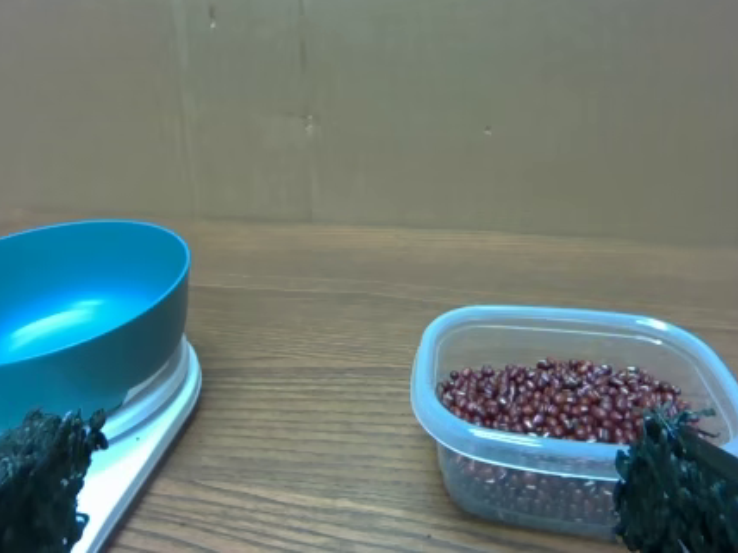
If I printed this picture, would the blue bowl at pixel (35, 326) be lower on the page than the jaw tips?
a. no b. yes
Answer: a
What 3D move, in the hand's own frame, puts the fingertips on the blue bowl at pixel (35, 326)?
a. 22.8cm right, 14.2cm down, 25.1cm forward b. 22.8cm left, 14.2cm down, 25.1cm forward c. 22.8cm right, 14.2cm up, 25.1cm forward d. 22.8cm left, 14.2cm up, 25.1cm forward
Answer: b
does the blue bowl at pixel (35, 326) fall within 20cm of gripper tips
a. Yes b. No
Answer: b
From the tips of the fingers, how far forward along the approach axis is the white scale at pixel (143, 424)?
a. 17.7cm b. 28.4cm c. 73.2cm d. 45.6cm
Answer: a
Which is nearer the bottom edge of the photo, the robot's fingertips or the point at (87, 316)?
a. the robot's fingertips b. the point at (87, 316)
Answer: a
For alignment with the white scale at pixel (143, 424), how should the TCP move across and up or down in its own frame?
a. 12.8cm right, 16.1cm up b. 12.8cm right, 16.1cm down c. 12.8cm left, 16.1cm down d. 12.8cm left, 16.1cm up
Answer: c
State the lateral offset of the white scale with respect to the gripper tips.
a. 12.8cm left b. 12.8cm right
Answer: a
